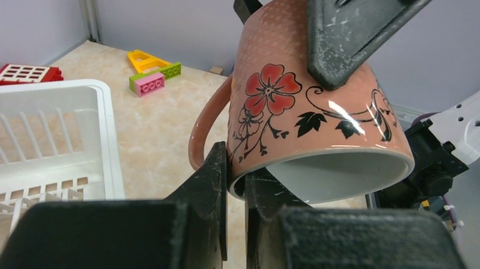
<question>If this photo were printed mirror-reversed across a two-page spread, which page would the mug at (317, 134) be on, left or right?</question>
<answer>Left.</answer>
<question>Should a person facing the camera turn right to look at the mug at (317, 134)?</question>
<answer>No.</answer>
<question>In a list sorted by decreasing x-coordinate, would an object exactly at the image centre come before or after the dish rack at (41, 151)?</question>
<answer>Before.</answer>
